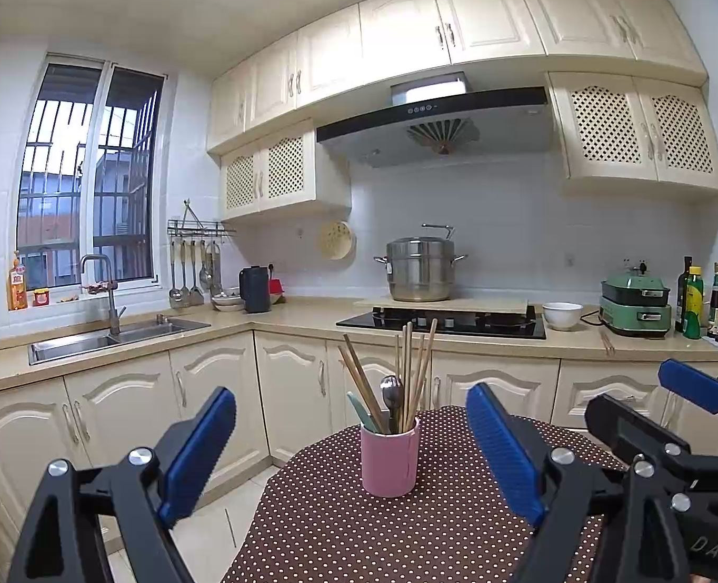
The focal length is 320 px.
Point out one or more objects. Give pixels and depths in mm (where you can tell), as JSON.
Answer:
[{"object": "steel pot", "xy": [419, 269], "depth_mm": 1205}, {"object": "hob", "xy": [445, 321]}, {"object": "green cooker", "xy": [637, 305]}, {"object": "pink cup", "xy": [389, 459], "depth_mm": 385}, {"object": "pale green utensil", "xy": [360, 412]}, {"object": "sink", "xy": [110, 337]}]

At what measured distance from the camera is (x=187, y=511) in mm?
67

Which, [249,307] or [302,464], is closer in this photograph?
[302,464]

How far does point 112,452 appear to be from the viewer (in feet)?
2.511

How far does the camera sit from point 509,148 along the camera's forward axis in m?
1.256

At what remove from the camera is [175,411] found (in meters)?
1.018

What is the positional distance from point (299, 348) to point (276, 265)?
0.951 meters

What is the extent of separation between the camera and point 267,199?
164.0 centimetres

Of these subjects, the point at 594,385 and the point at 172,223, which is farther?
the point at 172,223

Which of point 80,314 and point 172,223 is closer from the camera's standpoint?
point 80,314

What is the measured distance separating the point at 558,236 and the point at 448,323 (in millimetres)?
708

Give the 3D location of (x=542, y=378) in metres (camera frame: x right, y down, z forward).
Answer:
(0.534, 0.246, 0.809)

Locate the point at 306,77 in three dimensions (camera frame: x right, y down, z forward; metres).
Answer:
(-0.245, -1.032, 1.294)

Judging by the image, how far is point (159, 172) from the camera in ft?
4.954

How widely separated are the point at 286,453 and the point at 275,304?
90.6 centimetres

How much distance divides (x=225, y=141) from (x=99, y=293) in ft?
3.569

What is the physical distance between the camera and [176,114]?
1.507 metres

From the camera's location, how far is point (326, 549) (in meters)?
0.292
